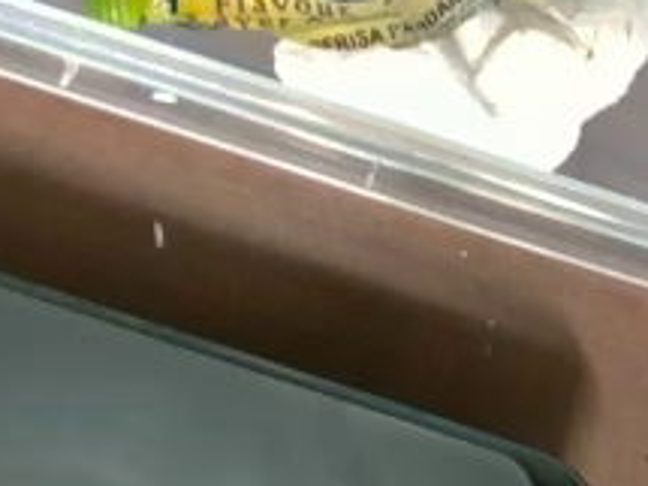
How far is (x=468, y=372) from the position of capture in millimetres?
266

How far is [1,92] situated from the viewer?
0.275 m

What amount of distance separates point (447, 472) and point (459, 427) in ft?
0.086

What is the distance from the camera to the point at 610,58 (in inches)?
8.85

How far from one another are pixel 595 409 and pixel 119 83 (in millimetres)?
157

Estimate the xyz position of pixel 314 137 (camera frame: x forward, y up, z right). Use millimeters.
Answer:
(264, 27, -2)

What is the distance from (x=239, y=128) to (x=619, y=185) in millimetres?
103

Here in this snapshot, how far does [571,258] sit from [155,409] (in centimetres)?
12.0

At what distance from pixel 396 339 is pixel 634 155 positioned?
0.264 ft

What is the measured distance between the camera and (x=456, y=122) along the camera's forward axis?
222mm

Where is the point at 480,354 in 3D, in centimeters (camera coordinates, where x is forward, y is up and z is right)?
(26.6, -3.1, 4.3)

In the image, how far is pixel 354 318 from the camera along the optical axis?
0.269 metres

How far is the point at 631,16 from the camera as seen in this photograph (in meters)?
0.223

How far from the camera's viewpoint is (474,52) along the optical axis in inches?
8.56

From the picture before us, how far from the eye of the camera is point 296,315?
269 millimetres

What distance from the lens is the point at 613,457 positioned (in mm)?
263

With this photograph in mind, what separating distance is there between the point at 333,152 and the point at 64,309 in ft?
0.275

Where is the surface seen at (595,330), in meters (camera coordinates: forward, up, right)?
(0.265, -0.024, 0.075)
